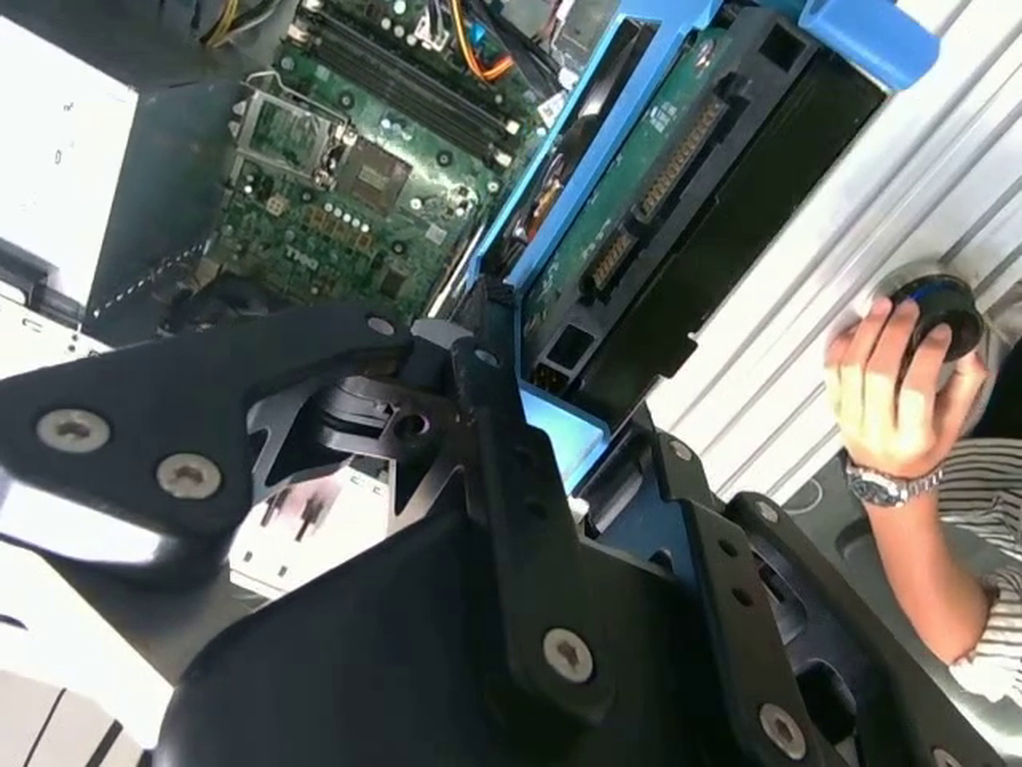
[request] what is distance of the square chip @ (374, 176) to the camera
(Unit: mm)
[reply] It's roughly 445 millimeters from the lens.
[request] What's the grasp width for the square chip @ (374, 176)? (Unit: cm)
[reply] About 4.3 centimeters across.
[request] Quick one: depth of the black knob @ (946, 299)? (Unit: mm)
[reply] Estimated at 440 millimeters.
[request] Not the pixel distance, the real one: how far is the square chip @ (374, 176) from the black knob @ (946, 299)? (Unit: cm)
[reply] That's roughly 41.0 centimeters.
